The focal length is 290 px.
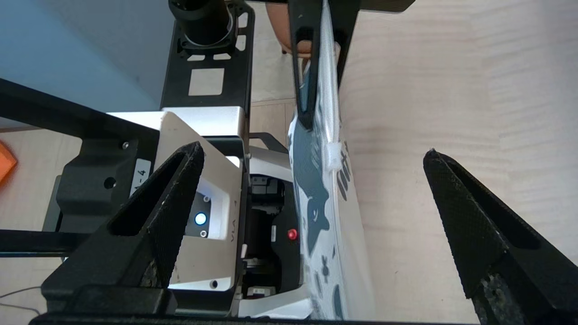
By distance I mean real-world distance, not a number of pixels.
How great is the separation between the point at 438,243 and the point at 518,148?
0.11 metres

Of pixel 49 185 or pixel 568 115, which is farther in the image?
pixel 49 185

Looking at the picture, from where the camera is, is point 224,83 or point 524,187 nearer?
point 524,187

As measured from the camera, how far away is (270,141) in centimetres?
95.9

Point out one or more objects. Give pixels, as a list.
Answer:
- bag (316, 199)

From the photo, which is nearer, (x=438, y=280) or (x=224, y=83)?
(x=438, y=280)

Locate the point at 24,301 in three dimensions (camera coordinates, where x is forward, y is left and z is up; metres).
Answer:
(1.276, 1.178, -0.618)

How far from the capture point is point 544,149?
25.0cm

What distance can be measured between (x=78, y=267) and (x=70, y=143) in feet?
6.18

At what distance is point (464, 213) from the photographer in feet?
0.31

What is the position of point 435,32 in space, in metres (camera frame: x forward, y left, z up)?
(0.315, -0.160, 0.142)

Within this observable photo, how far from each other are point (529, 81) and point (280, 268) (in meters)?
0.71

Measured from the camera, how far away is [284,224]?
0.84 metres

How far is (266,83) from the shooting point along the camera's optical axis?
138.5cm

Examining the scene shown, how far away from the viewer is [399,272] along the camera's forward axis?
0.768ft

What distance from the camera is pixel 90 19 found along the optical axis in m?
0.89

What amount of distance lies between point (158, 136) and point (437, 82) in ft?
0.87

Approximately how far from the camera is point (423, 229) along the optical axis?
243 mm
